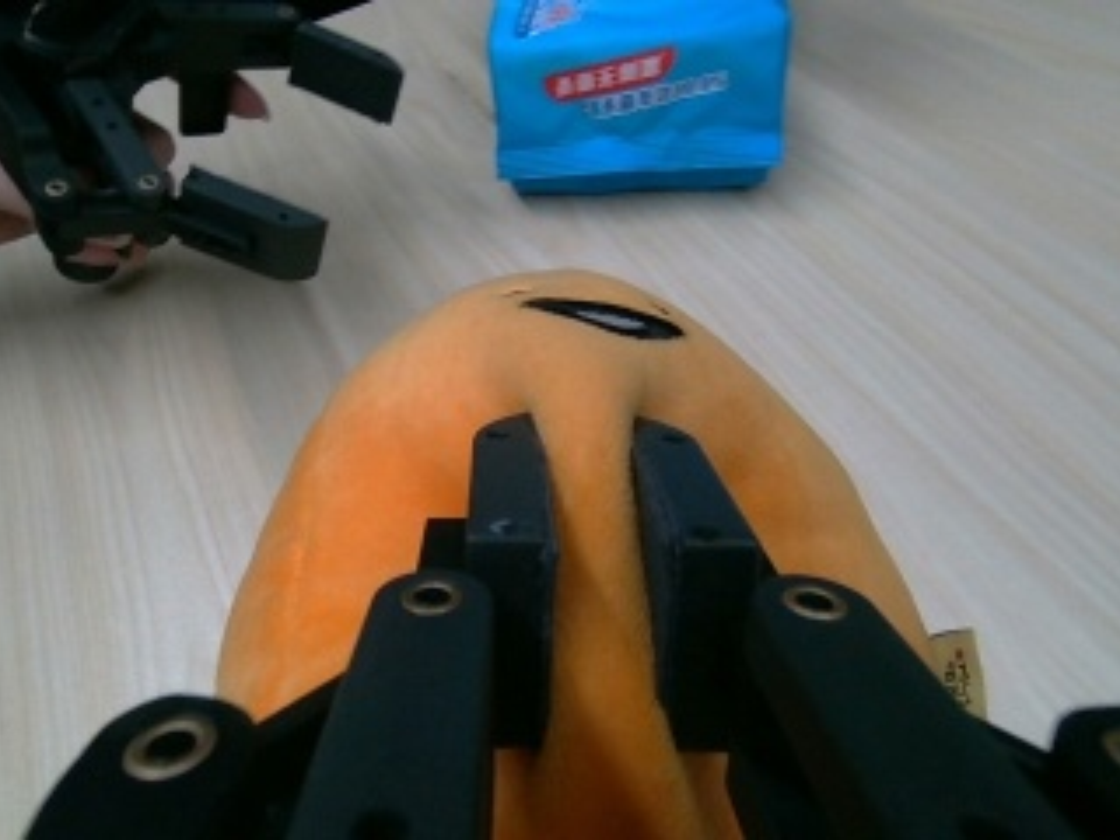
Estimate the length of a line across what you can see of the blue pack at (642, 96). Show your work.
Real size: about 10.5 cm
Opposite edges: (495, 96), (782, 96)
Size in the image = 782 - 495 = 287 px
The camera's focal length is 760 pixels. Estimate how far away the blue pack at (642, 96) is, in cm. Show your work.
Depth = focal length * real size / size in the image = 760 * 10.5 / 287 = 27.8 cm
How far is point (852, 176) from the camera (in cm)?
30.5
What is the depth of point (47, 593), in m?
0.24
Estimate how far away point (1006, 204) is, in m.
0.28
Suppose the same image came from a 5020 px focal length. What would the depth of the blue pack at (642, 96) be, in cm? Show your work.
Depth = focal length * real size / size in the image = 5020 * 10.5 / 287 = 183.7 cm
